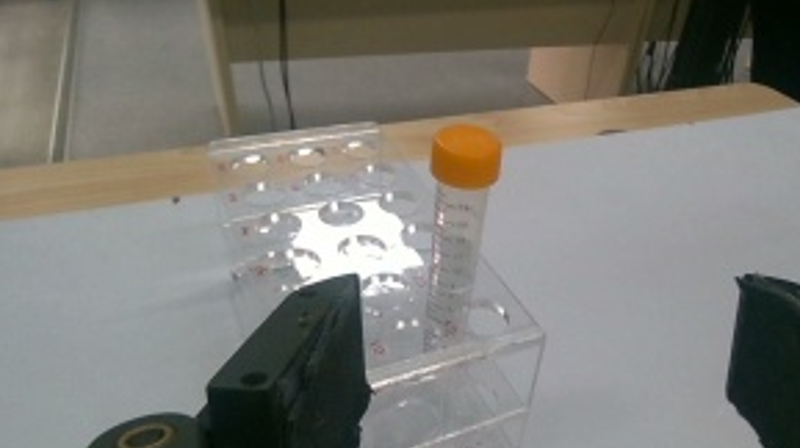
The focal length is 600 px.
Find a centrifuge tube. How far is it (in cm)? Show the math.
Pixel: (469, 147)
Opposite edges: (460, 331), (467, 126)
Apparent size = sqrt((467 - 460)**2 + (331 - 126)**2) = 205 px
Actual size ~ 6.3 cm
Depth = focal length * actual size / apparent size = 600 * 6.3 / 205 = 18.4 cm
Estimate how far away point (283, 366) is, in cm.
7.3
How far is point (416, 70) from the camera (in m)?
2.34
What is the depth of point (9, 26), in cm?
228.8
